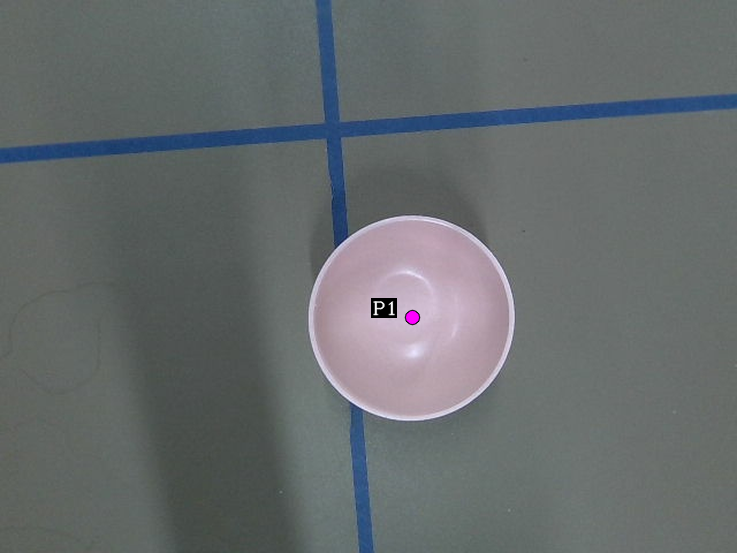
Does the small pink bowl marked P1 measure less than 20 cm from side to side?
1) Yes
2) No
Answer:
1
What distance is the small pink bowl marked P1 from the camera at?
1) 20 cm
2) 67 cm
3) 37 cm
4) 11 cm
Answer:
3
